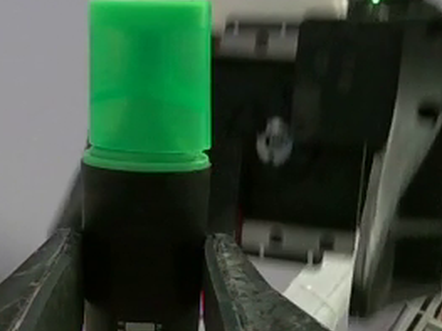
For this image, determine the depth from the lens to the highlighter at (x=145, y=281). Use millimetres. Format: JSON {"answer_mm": 140}
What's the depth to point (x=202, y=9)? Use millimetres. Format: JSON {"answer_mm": 133}
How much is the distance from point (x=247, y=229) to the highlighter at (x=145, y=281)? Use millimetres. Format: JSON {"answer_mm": 137}
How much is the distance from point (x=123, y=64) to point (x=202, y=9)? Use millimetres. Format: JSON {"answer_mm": 20}
